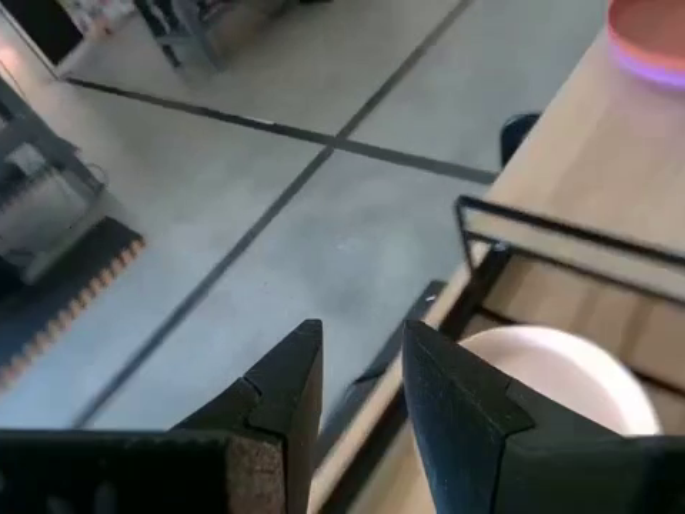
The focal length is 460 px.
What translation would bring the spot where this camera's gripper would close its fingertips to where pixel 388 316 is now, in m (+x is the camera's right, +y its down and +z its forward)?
(0.150, 0.182, 1.470)

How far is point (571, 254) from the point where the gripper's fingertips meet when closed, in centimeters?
27.5

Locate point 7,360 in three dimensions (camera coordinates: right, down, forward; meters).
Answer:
(-1.555, 0.481, 2.063)

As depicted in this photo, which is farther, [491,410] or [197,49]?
[197,49]

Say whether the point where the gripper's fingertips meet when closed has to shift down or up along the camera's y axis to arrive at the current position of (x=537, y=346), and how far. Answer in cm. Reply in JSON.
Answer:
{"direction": "down", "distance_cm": 6.5}

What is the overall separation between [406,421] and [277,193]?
187.2 centimetres

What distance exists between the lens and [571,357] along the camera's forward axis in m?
0.425

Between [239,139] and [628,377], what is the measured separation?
255.3 centimetres

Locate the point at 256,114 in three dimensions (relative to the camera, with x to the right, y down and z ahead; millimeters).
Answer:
(-526, -860, 2788)

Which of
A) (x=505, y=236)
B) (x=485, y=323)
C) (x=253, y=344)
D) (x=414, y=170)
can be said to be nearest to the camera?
(x=505, y=236)

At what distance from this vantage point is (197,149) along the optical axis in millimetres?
2747

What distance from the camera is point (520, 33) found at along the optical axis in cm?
245.1

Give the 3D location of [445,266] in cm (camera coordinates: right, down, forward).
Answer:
(36.1, 3.3, 163.9)

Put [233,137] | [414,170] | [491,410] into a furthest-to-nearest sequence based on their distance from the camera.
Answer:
[233,137] → [414,170] → [491,410]

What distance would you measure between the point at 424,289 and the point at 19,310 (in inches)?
80.72

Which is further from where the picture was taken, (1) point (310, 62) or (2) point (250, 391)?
(1) point (310, 62)

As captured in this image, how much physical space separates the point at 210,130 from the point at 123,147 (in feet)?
2.320

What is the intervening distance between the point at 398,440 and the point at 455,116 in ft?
6.508

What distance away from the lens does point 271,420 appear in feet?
0.199

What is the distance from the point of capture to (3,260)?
2.344m

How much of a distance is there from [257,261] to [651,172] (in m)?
1.710

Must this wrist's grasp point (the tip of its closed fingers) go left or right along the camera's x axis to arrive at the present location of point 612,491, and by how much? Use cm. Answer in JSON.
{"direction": "right", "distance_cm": 1.8}

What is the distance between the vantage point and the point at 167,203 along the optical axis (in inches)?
97.35

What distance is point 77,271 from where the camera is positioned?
7.639ft

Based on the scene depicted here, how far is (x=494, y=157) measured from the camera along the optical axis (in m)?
1.916

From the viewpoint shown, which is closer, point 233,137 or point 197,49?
point 233,137

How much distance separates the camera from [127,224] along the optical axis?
2.461 m
